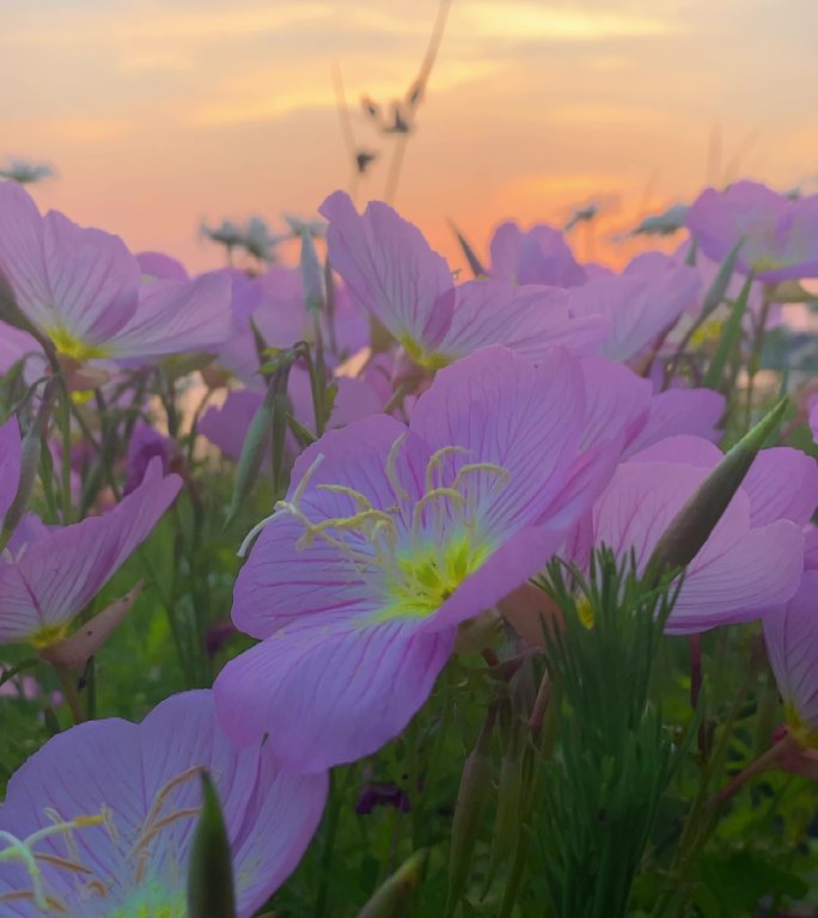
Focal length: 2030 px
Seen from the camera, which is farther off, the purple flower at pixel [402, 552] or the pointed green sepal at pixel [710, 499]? The purple flower, I'd say.
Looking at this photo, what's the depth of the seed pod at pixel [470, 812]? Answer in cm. Estimated at 25 cm.
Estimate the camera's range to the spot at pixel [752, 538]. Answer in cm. It's about 25 cm away.
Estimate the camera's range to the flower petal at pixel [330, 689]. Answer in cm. Its depth is about 24 cm.
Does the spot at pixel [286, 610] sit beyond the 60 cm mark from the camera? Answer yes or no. No.
